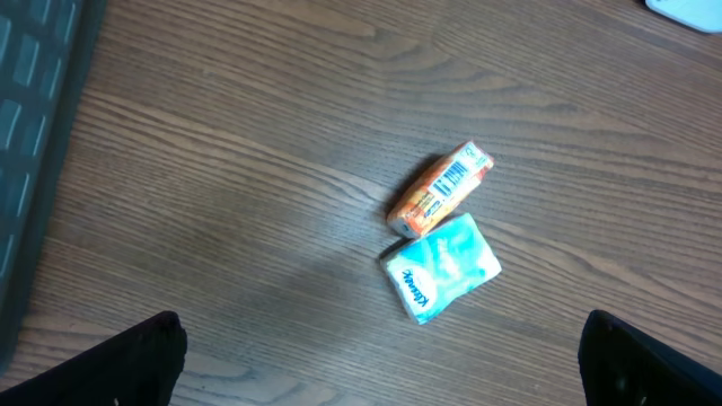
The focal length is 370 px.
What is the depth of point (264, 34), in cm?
28.9
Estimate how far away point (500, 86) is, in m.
0.31
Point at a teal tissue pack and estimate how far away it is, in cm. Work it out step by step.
Pixel: (445, 263)
Edges: (398, 294), (485, 242)
Span in pixels = √((485 − 398)² + (294 − 242)²) = 101 px
Actual span ≈ 7.5 cm
Distance from the camera = focal length × actual span / span in pixels = 370 × 7.5 / 101 = 27.5 cm
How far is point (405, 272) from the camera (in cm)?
26.2
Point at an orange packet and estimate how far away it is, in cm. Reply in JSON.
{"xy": [449, 179], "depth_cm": 24.7}
